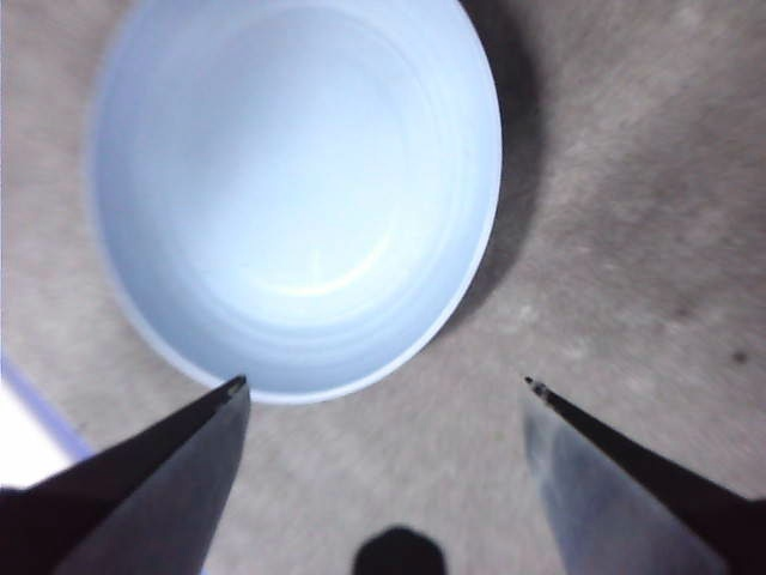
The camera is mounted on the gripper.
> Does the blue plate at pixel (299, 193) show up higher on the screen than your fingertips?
yes
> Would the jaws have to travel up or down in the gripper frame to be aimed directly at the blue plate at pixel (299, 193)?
up
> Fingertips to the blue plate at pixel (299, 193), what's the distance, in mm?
139
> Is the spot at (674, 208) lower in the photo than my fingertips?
no
